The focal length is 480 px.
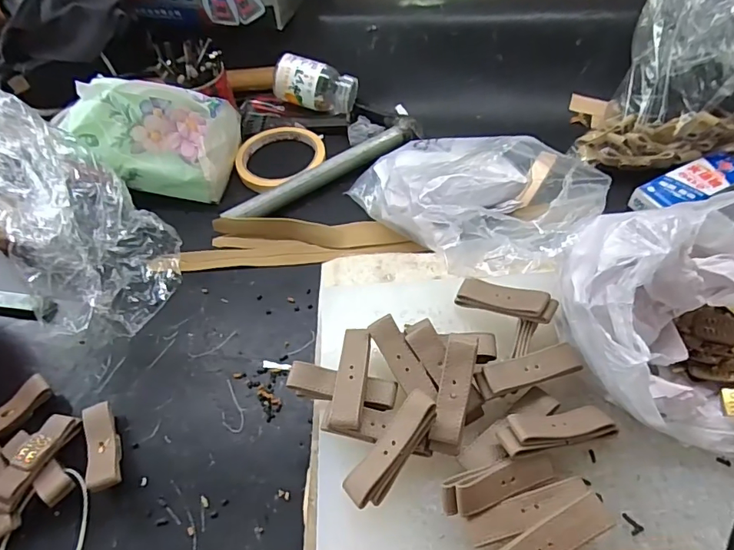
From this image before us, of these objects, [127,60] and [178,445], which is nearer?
[178,445]

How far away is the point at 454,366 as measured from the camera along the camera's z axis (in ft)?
0.91

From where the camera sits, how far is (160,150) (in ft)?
1.51

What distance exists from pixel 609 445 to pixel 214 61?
1.556 feet

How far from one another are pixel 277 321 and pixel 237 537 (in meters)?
0.16

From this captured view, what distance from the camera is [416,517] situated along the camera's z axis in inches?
10.31

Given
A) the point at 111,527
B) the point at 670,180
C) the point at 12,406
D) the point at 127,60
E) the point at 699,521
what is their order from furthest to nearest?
1. the point at 127,60
2. the point at 670,180
3. the point at 12,406
4. the point at 111,527
5. the point at 699,521

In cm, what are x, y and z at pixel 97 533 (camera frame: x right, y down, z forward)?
(-17.2, 16.5, 30.9)

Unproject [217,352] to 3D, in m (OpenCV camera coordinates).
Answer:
(-0.118, 0.061, 0.383)

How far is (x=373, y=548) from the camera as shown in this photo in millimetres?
254

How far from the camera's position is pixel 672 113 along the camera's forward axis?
1.415 ft

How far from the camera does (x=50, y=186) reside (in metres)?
0.37

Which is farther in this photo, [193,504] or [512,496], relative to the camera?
[193,504]

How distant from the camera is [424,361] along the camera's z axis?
29.3 cm

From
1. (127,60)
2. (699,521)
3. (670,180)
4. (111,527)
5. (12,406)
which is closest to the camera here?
(699,521)

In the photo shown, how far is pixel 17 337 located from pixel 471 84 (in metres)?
0.51

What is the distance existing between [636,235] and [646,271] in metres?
0.02

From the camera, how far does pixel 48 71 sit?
521mm

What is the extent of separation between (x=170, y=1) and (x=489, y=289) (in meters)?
0.47

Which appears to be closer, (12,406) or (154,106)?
(12,406)

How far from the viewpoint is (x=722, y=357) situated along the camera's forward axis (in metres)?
0.29

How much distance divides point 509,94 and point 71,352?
19.52 inches

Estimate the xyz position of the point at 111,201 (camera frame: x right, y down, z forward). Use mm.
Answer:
(-202, -58, 382)
